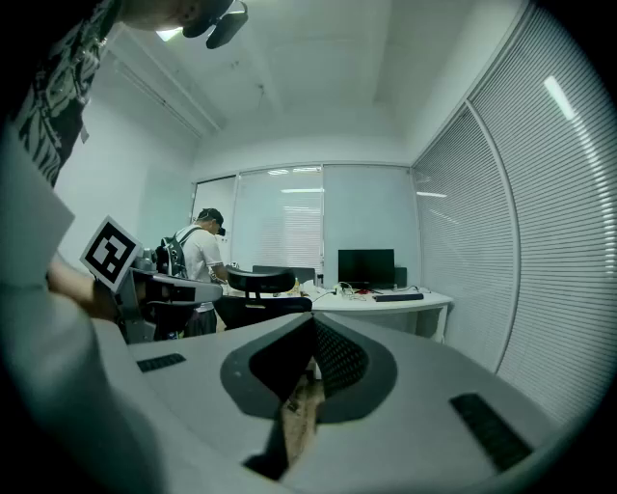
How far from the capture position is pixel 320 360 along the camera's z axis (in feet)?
0.298

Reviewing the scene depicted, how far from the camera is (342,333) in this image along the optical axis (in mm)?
75

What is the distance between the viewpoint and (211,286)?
0.180 metres
